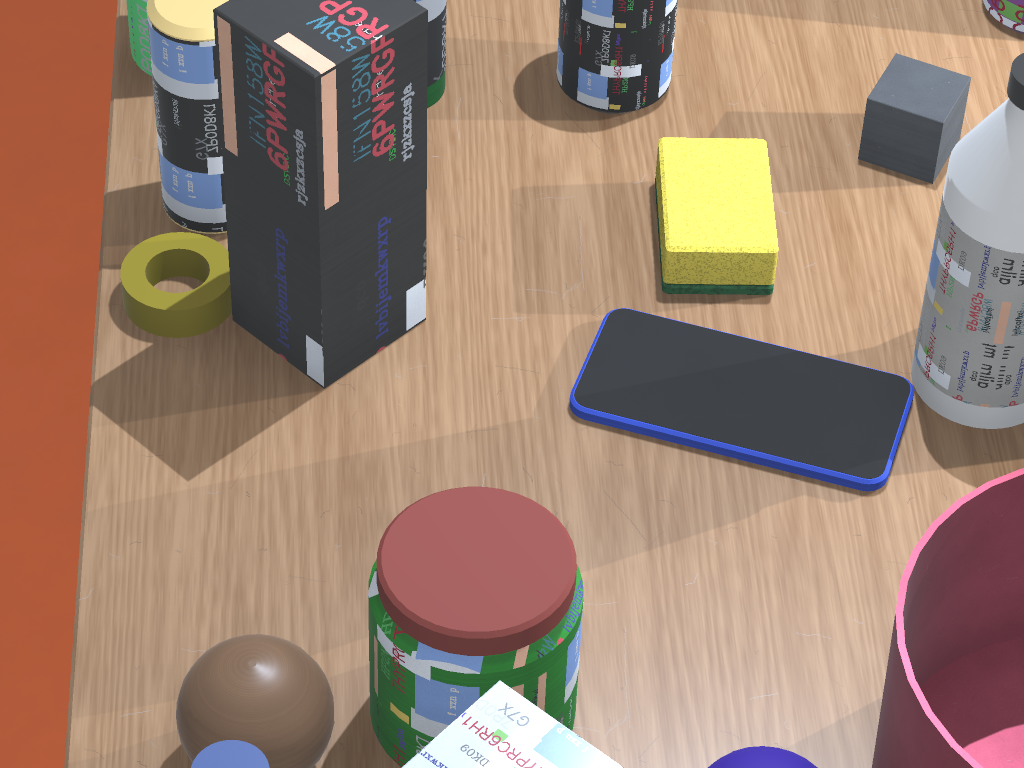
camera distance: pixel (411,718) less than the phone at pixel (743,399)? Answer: yes
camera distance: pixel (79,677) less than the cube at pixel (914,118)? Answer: yes
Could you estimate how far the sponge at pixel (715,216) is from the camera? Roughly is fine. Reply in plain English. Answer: Along the camera's viewing axis, the sponge at pixel (715,216) is 1.4 metres out.
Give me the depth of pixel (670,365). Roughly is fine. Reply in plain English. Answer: Pixel (670,365) lies at roughly 1.4 metres from the camera.
